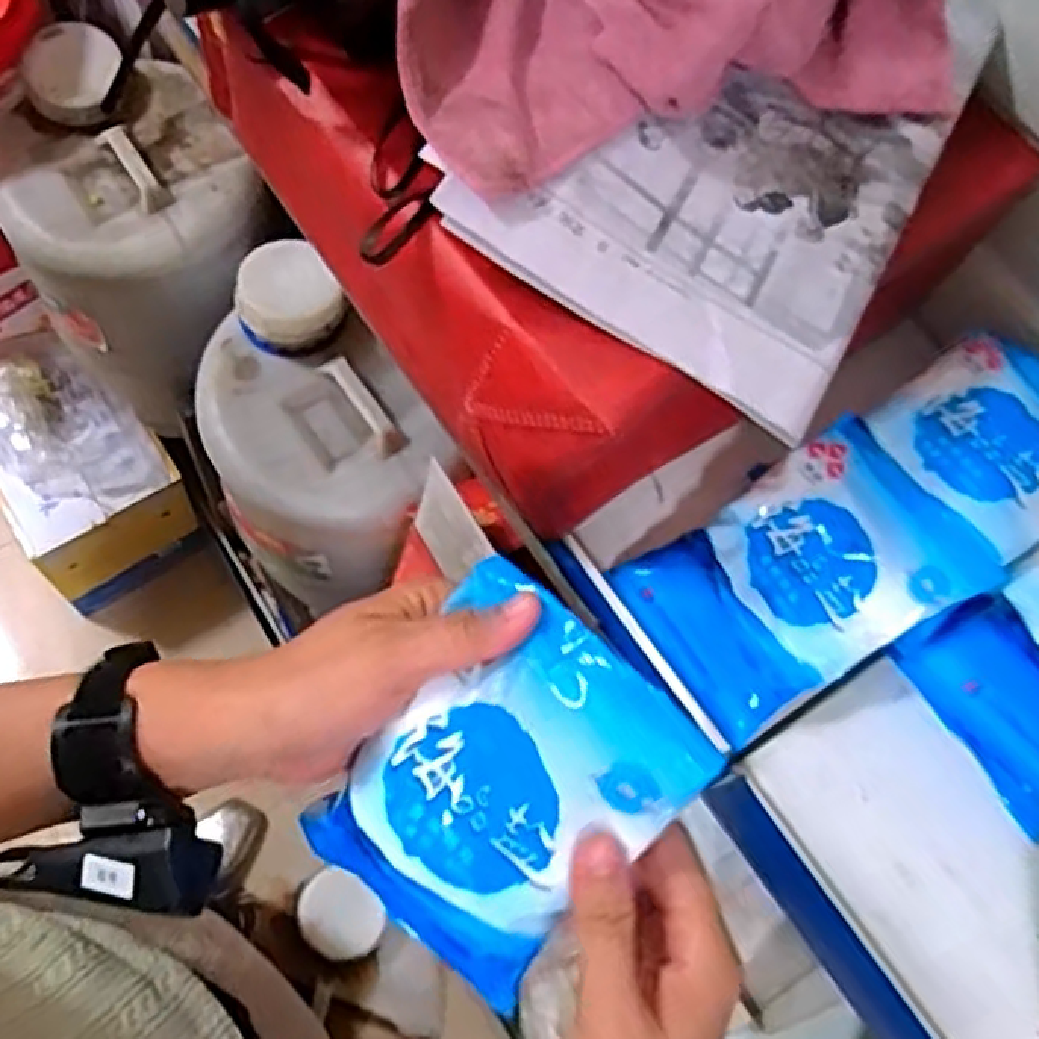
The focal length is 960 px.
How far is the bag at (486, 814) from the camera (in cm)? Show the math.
Endpoints: (622, 657), (390, 923)
Actual size ≈ 13.2 cm
Apparent size = √((622 - 390)² + (923 - 657)²) = 353 px
Distance = focal length × actual size / apparent size = 960 × 13.2 / 353 = 35.9 cm
